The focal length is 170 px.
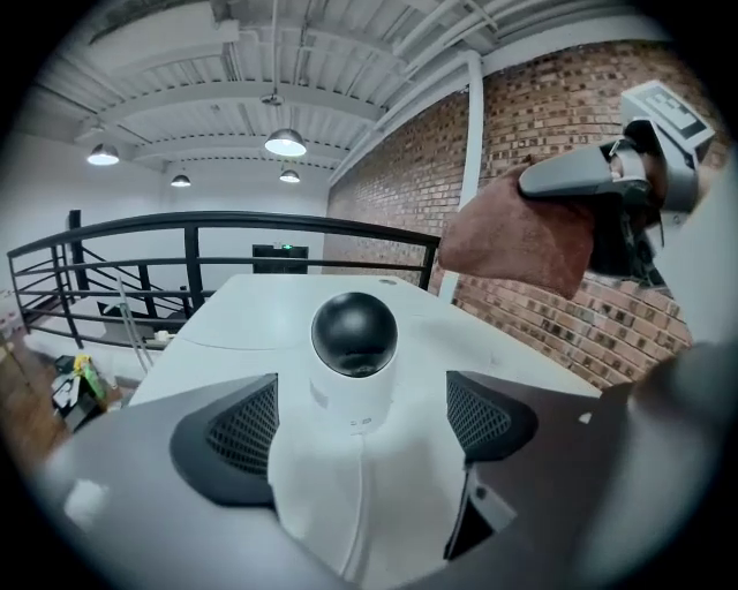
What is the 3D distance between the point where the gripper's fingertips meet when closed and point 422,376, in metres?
0.126

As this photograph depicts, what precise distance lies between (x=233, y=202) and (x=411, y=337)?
20.198 feet

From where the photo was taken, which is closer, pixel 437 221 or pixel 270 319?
pixel 270 319

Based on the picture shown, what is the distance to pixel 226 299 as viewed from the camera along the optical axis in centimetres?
33.3

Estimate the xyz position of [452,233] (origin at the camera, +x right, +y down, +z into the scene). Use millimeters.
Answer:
(85, -59, 160)

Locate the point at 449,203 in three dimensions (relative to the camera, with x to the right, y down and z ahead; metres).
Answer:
(0.629, -0.690, 1.203)

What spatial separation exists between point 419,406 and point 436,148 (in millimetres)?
1844

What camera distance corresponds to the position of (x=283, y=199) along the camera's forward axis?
4677 millimetres

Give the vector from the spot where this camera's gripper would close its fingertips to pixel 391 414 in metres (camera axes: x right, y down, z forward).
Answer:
(0.015, 0.068, 0.041)

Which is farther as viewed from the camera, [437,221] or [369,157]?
[369,157]

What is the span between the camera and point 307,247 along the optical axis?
5597 mm

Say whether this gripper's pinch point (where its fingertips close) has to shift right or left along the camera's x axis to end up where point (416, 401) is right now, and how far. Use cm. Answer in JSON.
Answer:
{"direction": "right", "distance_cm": 4.4}

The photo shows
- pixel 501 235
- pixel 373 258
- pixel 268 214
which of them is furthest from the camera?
pixel 373 258

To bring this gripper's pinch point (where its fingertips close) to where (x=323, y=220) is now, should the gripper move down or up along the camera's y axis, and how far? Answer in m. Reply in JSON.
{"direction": "up", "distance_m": 0.410}

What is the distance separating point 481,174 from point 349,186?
3.115m

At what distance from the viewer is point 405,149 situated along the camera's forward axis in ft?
5.334

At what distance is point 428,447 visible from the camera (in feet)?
0.385

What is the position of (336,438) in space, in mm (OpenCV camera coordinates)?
(-27, 126, 122)

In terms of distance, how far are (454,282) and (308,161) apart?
18.445ft

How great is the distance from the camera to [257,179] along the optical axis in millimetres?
4100

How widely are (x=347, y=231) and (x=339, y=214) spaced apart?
358.0cm

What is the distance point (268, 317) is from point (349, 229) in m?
0.722

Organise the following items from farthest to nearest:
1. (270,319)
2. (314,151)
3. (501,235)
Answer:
(314,151) > (270,319) > (501,235)

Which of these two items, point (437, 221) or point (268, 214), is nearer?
point (268, 214)

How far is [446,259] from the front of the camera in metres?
0.171

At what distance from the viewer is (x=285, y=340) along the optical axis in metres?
0.242

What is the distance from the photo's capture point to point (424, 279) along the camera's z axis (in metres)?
1.209
